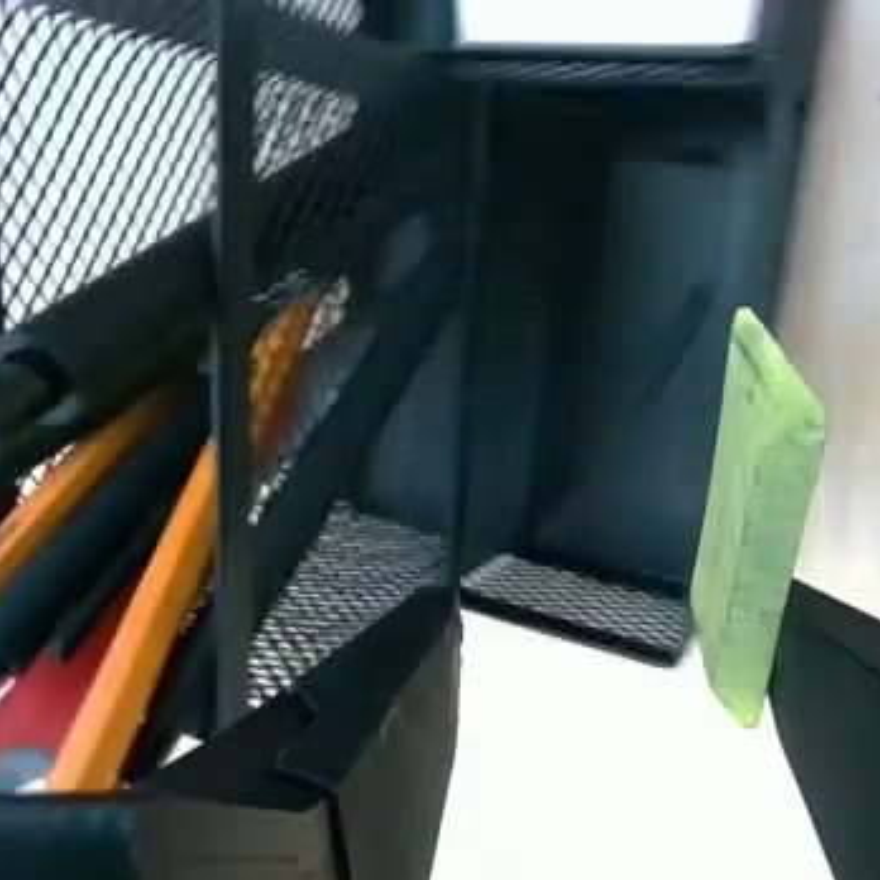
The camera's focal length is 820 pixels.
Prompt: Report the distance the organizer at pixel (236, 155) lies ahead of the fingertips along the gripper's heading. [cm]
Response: 0.7 cm

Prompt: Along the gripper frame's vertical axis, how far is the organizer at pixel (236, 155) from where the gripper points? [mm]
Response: up: 57 mm

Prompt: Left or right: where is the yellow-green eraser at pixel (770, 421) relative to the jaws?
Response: right

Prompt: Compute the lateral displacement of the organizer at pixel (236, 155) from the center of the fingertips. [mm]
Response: left: 45 mm

